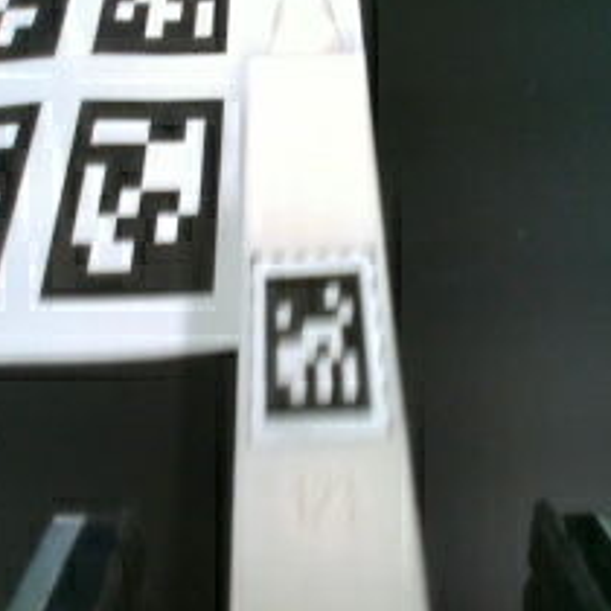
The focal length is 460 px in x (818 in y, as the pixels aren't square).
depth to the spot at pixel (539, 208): 14.0 cm
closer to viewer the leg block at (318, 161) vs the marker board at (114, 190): The leg block
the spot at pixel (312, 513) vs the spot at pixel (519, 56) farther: The spot at pixel (519, 56)
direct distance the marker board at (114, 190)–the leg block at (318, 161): 7.3 cm
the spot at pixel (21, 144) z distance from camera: 15.2 cm
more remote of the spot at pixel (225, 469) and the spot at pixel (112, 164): The spot at pixel (112, 164)
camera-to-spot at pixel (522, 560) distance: 10.3 cm
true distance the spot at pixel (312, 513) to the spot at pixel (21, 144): 13.0 cm
